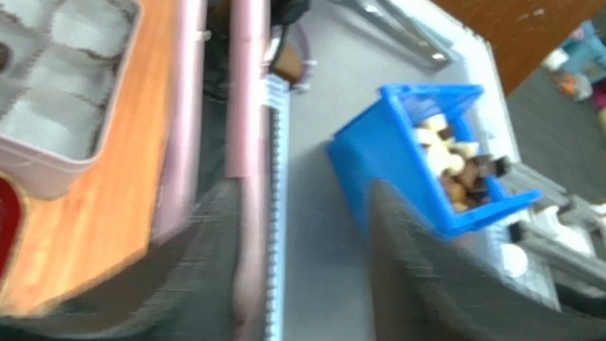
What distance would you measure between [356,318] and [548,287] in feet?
1.682

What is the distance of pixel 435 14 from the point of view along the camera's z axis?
101.8 cm

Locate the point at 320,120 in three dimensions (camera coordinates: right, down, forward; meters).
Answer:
(0.019, -0.057, 0.681)

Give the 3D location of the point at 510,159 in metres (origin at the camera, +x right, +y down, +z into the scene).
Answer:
(0.307, -0.017, 0.892)

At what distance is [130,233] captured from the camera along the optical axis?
103mm

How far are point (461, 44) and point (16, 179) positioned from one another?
2.646ft

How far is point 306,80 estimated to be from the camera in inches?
27.42

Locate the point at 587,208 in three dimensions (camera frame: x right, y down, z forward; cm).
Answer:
(46.3, 6.0, 98.2)

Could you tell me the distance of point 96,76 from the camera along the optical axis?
0.478 meters

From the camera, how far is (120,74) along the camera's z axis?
1.544ft

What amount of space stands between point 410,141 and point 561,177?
111.36 inches

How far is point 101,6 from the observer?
507mm

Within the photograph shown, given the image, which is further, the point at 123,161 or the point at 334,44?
the point at 334,44

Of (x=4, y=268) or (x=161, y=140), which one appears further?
(x=161, y=140)

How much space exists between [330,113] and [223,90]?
0.152m

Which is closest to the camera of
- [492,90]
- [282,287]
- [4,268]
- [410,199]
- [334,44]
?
[4,268]

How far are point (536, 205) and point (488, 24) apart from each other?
1888 millimetres

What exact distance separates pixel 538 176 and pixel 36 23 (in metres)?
0.741

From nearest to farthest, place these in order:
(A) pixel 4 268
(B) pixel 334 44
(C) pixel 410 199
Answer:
(A) pixel 4 268, (C) pixel 410 199, (B) pixel 334 44

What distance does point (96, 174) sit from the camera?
477 mm

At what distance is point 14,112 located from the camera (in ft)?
1.406

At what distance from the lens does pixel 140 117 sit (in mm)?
528

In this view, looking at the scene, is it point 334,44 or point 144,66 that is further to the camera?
point 334,44
